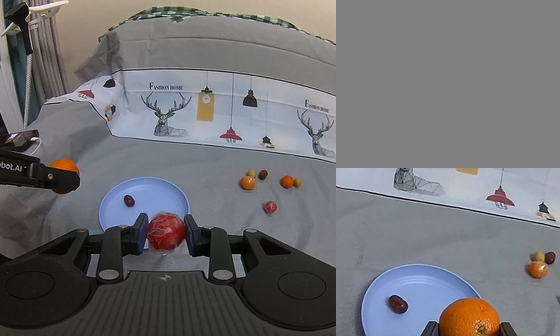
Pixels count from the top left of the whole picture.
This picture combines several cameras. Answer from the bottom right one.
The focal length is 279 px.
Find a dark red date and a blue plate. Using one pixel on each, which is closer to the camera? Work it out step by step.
Dark red date: at (397, 304), depth ≈ 40.0 cm
Blue plate: at (404, 281), depth ≈ 44.6 cm
Depths: 40.0 < 44.6
Closer: dark red date
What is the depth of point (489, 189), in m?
0.71
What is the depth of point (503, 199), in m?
0.72
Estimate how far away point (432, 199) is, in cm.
63.3
